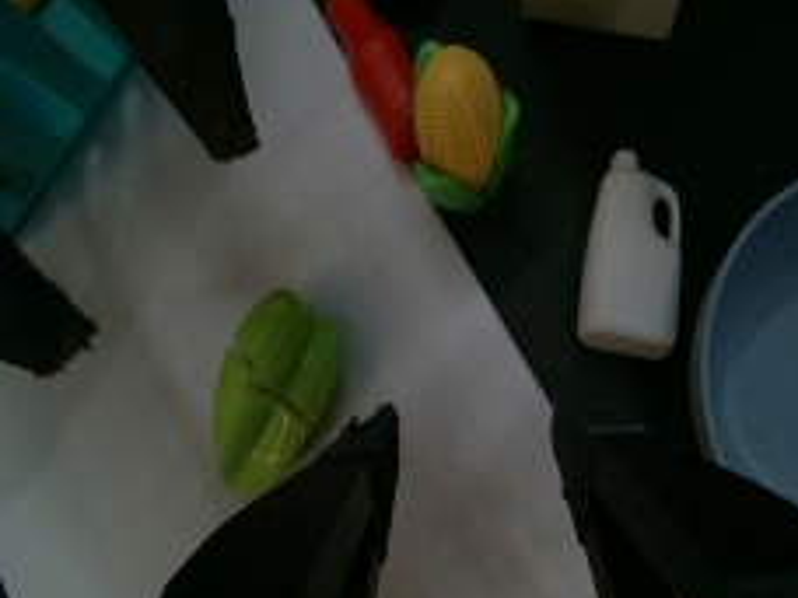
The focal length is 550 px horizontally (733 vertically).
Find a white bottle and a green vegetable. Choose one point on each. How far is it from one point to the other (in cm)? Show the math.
White bottle: pixel (635, 253), depth ≈ 23.4 cm
Green vegetable: pixel (274, 386), depth ≈ 23.4 cm
Offset across the image ≈ 15.9 cm
Depth offset = 23.4 − 23.4 = 0.0 cm
Distance = √(offset across the image² + depth offset²) = √(15.9² + 0.0²) = 15.9 cm
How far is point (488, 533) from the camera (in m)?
0.254
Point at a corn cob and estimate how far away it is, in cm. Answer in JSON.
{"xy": [456, 113], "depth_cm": 21.6}
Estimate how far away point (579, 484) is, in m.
0.129
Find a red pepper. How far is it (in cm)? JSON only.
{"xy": [365, 54], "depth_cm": 26.2}
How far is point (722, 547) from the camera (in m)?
0.077
